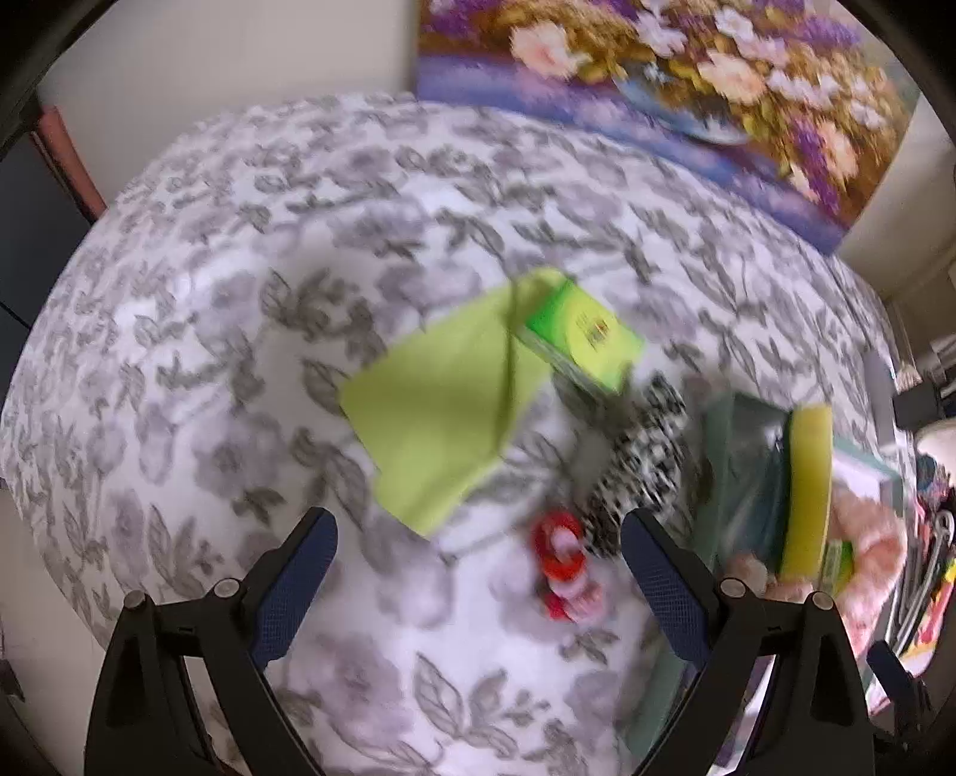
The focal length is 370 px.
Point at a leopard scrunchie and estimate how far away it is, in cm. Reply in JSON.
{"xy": [640, 466], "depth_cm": 15.0}
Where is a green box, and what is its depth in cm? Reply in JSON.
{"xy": [580, 335], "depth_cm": 19.3}
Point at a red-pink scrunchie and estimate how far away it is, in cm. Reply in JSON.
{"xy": [562, 562], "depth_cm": 15.6}
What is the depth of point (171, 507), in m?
0.17
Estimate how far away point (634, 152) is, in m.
0.31
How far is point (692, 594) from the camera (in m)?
0.07
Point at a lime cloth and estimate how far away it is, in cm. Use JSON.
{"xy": [443, 412], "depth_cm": 20.2}
